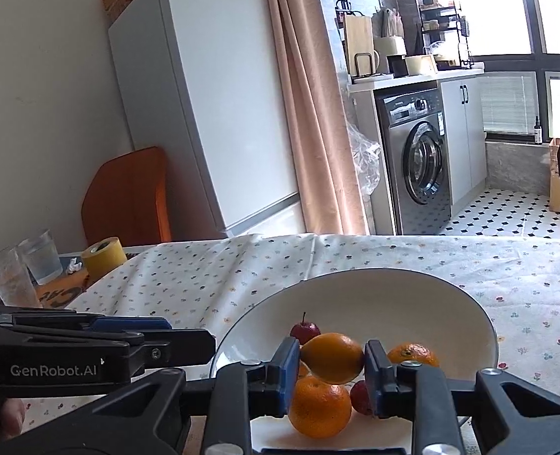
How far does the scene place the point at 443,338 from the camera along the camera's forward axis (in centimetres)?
25.6

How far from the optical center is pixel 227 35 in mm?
1052

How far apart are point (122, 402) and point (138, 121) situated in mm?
1414

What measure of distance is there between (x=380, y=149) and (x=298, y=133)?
46.7 cm

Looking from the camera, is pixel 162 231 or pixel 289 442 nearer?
pixel 289 442

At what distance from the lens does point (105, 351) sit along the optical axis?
0.126 m

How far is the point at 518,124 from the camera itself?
87.87 inches

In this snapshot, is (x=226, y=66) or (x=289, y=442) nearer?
(x=289, y=442)

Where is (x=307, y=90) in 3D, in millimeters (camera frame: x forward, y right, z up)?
(1207, 82, 470)

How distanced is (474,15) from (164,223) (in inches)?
101.51

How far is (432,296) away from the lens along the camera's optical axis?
0.286 meters

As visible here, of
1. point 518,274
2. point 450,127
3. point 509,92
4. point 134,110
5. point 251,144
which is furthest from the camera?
point 509,92

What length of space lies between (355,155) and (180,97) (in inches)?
29.40

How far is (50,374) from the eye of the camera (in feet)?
0.353

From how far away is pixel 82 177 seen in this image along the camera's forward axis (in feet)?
4.340

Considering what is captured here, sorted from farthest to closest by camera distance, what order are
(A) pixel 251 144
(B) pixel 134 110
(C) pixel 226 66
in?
(B) pixel 134 110, (A) pixel 251 144, (C) pixel 226 66

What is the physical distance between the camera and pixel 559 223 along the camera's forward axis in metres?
1.741

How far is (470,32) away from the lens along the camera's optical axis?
2.226m

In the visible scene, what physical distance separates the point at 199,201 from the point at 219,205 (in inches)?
3.46

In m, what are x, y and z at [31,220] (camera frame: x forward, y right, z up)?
(1.188, -0.960, 0.047)

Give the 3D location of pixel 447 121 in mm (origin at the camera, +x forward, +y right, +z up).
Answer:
(1981, 975, 654)

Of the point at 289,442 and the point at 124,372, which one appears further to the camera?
the point at 289,442

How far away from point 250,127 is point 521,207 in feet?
6.265
